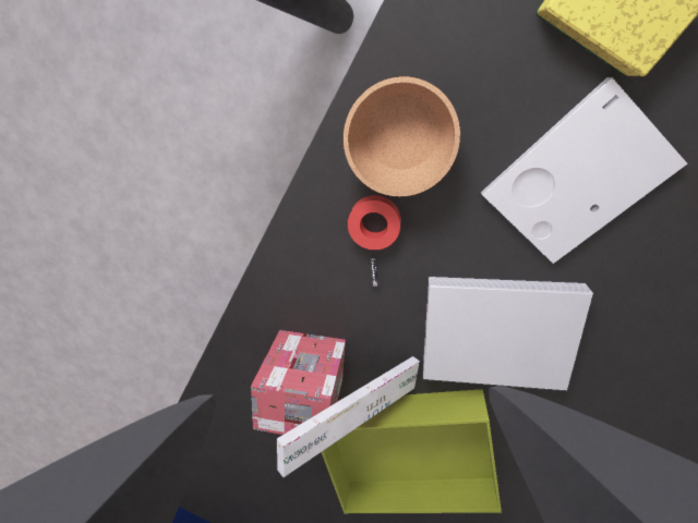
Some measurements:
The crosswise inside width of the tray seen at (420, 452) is 17 cm.
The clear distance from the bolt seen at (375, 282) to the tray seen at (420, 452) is 19 cm.
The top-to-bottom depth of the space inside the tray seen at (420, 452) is 5 cm.
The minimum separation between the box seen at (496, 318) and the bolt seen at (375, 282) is 6 cm.
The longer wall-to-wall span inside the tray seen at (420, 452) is 23 cm.
